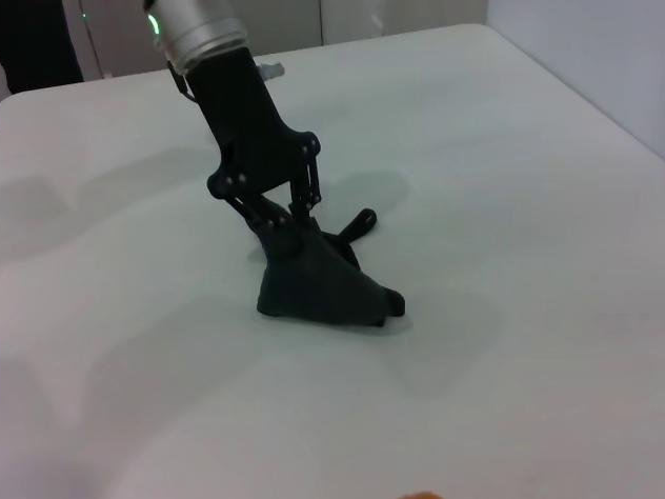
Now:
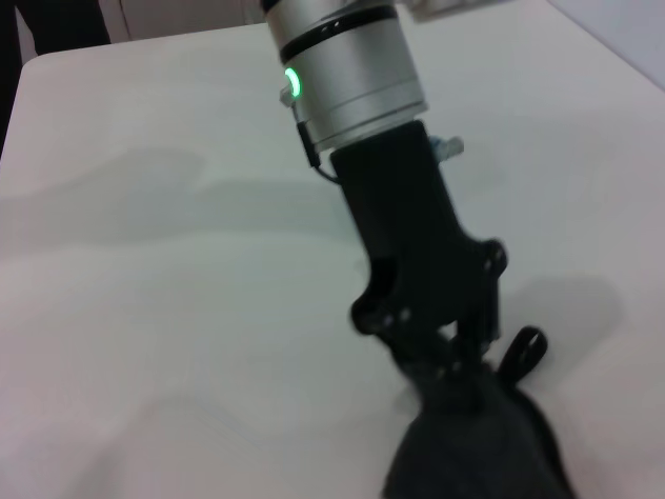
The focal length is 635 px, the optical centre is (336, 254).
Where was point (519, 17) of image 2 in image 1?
[476, 51]
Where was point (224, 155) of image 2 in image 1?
[198, 187]
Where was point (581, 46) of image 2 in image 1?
[534, 78]
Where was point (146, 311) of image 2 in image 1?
[125, 339]
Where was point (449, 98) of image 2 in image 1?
[412, 129]
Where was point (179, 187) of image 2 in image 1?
[154, 219]
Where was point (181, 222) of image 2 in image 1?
[157, 253]
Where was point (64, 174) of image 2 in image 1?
[41, 209]
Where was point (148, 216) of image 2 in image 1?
[125, 248]
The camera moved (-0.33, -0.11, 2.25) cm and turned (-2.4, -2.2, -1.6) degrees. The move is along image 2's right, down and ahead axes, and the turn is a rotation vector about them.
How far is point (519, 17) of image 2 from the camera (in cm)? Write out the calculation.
In image 1: (476, 51)
Lens distortion: small
Without the rotation = (476, 51) rotated by (2.4, 2.2, 1.6) degrees = (510, 24)
Shift in x = 510 - 519 = -9 px, too small to triangulate
Depth by eye ~ 71.2 cm
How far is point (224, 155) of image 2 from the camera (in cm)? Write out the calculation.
In image 1: (198, 187)
Lens distortion: small
Without the rotation = (198, 187) rotated by (2.4, 2.2, 1.6) degrees = (225, 157)
Shift in y = 157 - 155 = 2 px, too small to triangulate
Depth by eye ~ 53.6 cm
